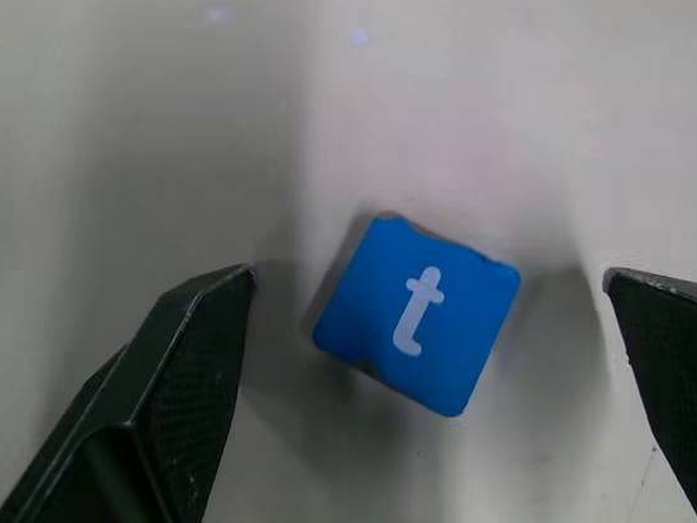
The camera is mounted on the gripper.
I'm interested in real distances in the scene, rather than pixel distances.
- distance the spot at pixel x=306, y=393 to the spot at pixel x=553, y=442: 1.9 inches
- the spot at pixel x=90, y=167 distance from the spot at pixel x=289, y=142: 1.7 inches
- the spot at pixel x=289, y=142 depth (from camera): 4.3 inches
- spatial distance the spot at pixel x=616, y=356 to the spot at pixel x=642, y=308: 0.9 inches
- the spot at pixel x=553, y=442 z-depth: 3.9 inches
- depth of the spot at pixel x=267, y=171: 4.2 inches
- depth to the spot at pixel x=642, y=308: 3.4 inches
